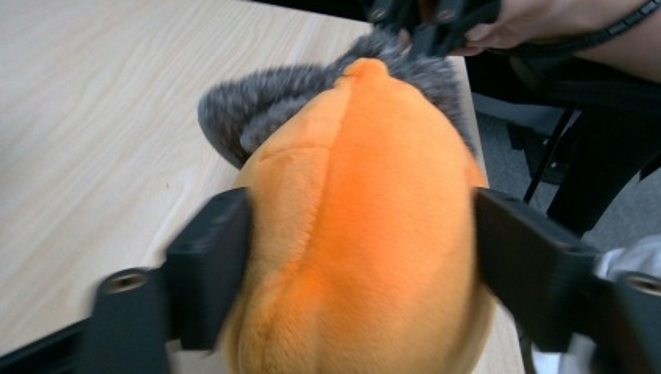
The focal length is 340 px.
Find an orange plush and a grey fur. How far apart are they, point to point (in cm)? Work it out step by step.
Orange plush: pixel (364, 299), depth ~ 8.8 cm
Grey fur: pixel (251, 105), depth ~ 14.7 cm
Offset across the image ~ 7.8 cm
Depth offset = 14.7 - 8.8 = 5.9 cm
Total distance = sqrt(offset across the image**2 + depth offset**2) = sqrt(7.8**2 + 5.9**2) = 9.8 cm
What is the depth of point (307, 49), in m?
0.393
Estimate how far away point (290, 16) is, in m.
0.447
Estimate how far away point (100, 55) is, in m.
0.341
